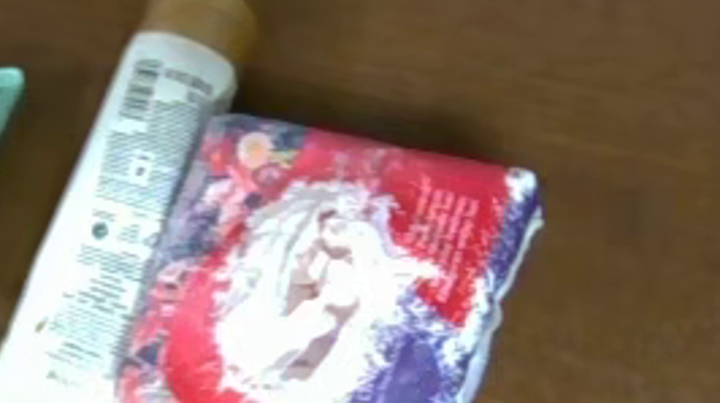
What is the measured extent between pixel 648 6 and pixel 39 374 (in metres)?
0.291

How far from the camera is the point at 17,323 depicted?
0.343 metres

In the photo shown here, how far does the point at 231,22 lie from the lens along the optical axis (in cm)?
37.4

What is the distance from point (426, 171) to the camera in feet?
1.076

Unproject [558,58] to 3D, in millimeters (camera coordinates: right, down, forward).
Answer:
(78, -58, 400)

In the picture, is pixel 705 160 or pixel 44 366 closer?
pixel 44 366

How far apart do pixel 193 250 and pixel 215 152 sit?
0.039m

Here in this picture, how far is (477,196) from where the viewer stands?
1.065 ft

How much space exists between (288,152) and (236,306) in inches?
2.43

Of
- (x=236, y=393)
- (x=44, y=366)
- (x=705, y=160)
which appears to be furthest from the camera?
(x=705, y=160)

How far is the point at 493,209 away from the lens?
0.323m

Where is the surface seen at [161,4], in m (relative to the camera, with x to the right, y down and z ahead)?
(-0.084, -0.083, 0.368)

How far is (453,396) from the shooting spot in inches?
11.99

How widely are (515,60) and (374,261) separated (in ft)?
0.435

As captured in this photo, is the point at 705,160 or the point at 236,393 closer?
the point at 236,393

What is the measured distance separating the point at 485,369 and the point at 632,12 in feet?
0.527

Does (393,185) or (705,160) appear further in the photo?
(705,160)

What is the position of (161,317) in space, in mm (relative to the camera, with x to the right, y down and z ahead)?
(-73, 43, 317)

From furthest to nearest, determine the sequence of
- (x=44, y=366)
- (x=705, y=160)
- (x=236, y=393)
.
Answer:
(x=705, y=160), (x=44, y=366), (x=236, y=393)

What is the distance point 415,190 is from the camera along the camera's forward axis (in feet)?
1.061

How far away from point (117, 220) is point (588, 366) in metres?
0.191

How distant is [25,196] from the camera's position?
39.5cm

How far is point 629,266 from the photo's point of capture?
371mm
